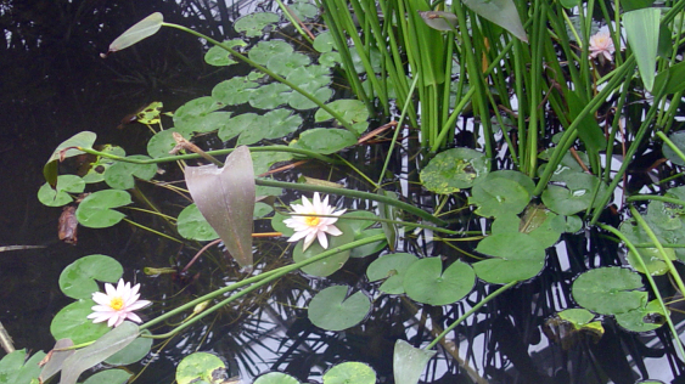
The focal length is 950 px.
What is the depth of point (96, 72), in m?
2.583
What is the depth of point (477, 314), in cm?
181.2
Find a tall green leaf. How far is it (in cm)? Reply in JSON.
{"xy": [228, 201], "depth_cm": 139.8}
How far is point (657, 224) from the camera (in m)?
1.797
